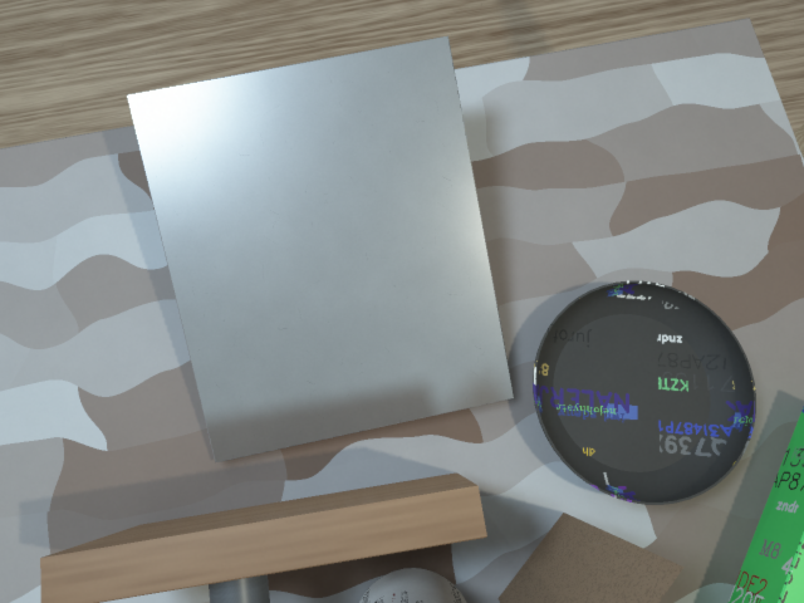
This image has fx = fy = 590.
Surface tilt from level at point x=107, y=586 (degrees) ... 0 deg
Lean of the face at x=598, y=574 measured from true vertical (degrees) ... 0 deg
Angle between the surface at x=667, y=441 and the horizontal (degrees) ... 0 deg
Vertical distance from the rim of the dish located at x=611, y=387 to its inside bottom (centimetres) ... 1.9 cm
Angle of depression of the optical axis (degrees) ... 77 deg
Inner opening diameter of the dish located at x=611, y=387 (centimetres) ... 12.1 cm
